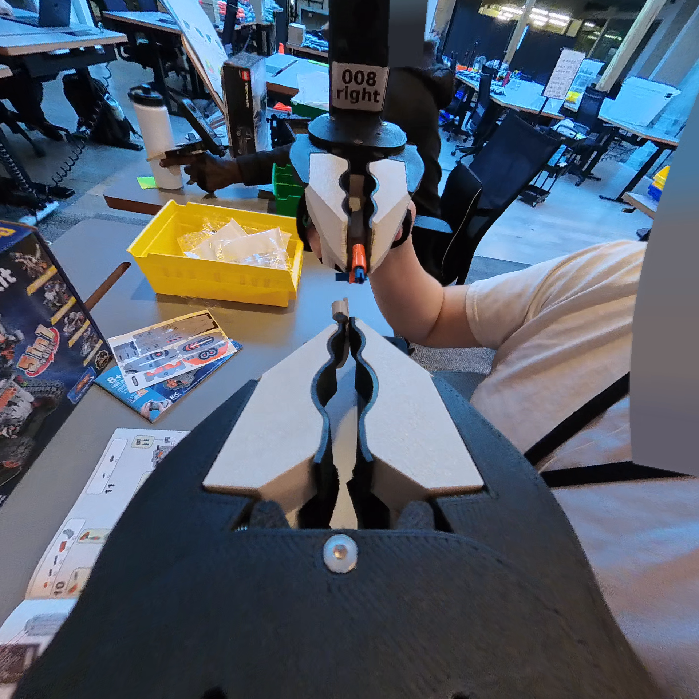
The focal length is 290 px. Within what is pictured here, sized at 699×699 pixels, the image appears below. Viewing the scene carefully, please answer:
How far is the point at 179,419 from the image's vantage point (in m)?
0.437

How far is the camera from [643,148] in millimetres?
4415

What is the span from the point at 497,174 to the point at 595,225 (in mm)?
3147

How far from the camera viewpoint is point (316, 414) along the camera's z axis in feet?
0.272

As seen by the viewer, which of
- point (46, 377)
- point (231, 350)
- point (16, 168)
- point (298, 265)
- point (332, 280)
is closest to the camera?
point (46, 377)

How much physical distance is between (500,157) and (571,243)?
91.06 inches

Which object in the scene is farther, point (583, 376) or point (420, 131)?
point (420, 131)

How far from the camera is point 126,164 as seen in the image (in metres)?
2.440

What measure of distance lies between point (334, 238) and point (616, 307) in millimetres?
308

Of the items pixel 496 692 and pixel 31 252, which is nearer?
pixel 496 692

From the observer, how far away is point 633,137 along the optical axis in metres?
3.835

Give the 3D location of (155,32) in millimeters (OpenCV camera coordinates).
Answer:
(-2075, -3390, 3134)

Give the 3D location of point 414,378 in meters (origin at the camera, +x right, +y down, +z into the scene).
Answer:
(0.021, 0.009, 0.096)

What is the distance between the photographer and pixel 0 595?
292mm

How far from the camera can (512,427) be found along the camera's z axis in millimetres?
344

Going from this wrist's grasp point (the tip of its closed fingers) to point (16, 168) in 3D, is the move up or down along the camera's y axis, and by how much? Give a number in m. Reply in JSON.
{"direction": "up", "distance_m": 0.963}

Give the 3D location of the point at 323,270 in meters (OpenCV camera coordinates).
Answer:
(-0.065, -0.200, 0.741)

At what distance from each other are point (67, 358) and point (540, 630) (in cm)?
53.2

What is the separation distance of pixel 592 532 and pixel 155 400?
0.546 meters

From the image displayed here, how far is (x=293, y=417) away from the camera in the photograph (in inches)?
3.21

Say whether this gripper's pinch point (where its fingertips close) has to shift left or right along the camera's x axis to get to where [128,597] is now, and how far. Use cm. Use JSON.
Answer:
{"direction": "left", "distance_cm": 3.4}

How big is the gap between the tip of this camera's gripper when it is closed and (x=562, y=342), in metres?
0.291

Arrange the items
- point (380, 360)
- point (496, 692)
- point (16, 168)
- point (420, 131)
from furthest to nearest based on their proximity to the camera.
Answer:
point (16, 168) > point (420, 131) > point (380, 360) > point (496, 692)

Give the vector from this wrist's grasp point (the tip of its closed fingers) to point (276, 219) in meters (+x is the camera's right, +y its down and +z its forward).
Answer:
(-0.167, -0.285, 0.523)

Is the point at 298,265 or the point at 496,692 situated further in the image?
the point at 298,265

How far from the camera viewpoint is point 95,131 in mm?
2565

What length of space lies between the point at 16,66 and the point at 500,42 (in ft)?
20.648
